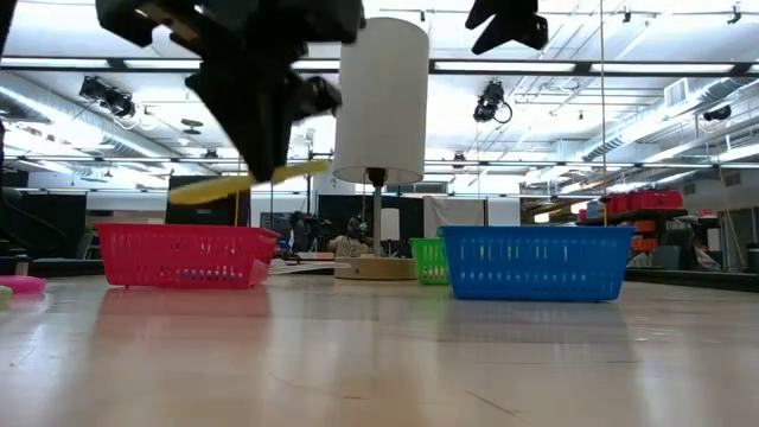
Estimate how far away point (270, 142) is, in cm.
25.8
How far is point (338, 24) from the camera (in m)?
0.26
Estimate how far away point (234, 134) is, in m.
0.26
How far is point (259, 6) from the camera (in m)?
0.24
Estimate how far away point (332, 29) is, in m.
0.26
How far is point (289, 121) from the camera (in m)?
0.28
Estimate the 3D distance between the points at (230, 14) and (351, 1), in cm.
7.9
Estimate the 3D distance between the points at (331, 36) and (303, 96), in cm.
4.7
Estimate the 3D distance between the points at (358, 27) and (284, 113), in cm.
8.3
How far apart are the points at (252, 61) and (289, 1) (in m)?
0.04
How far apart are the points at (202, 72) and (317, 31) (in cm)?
8.3
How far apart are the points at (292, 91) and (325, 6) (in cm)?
6.5
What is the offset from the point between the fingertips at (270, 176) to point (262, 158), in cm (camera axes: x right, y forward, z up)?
-0.3, -0.8, 1.1
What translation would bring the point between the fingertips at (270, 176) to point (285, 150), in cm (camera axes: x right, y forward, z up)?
0.8, 0.8, 1.9
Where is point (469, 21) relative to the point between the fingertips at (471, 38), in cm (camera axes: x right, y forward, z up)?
-0.7, -2.0, 0.9
